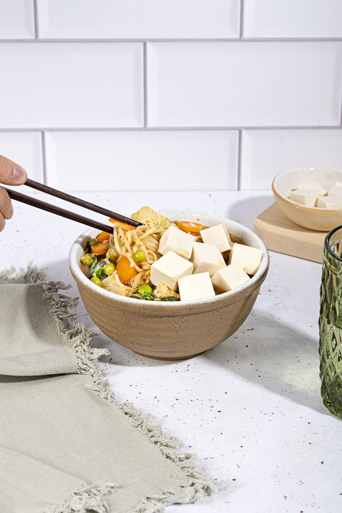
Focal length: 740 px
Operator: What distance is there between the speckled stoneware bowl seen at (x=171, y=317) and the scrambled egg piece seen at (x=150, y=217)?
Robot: 12.3 cm
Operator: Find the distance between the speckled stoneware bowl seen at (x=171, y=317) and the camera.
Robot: 53.0 cm
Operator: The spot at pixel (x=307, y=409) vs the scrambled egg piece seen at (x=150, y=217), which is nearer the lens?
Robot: The spot at pixel (x=307, y=409)
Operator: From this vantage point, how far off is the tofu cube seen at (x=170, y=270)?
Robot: 56.1 cm
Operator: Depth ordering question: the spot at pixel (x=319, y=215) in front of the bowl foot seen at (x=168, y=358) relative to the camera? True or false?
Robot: False
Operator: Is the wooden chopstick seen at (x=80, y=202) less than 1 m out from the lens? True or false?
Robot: True
